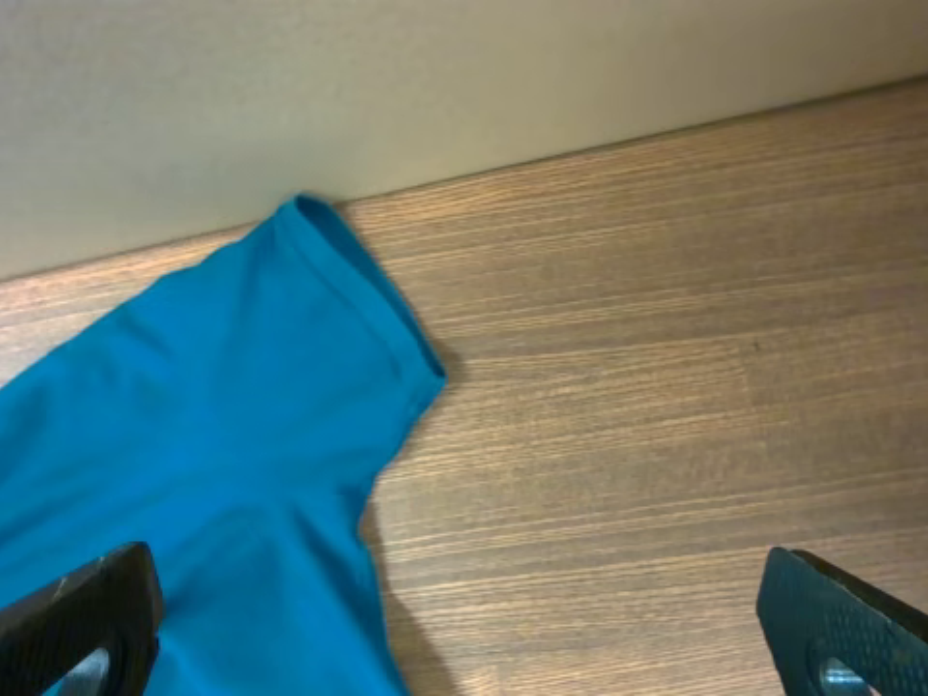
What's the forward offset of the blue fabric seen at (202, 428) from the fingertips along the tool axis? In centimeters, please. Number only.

25

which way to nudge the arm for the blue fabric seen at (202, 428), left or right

left

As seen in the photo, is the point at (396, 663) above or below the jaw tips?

below

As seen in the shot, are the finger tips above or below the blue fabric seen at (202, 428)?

below

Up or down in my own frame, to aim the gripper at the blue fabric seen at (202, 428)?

down

